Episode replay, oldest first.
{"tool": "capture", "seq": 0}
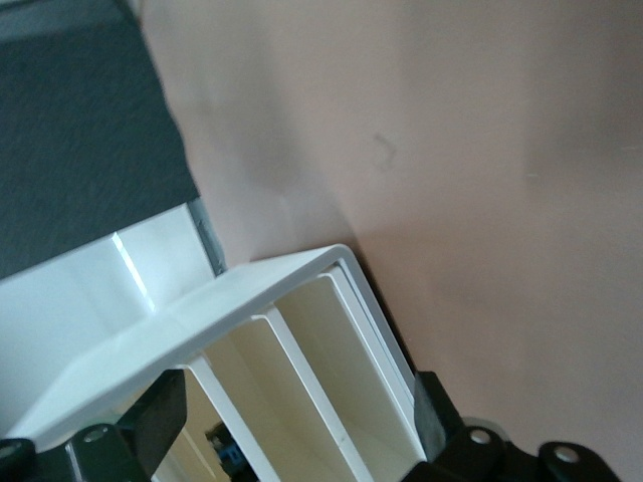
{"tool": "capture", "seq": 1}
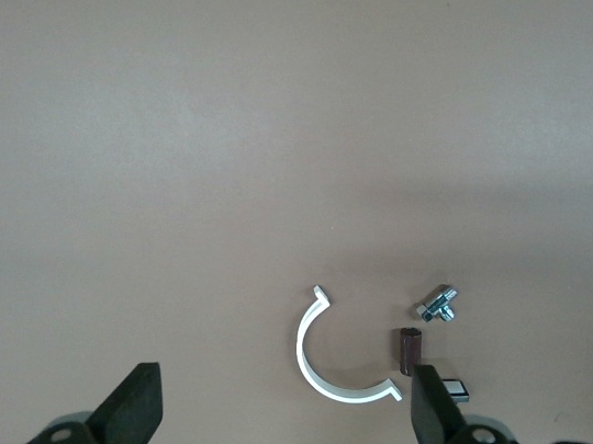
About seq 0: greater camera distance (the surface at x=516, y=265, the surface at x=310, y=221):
the surface at x=310, y=221
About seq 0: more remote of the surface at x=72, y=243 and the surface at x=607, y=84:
the surface at x=72, y=243
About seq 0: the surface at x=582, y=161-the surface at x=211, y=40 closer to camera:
the surface at x=582, y=161
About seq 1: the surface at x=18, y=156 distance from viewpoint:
58 centimeters
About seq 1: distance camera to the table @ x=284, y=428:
62 centimeters
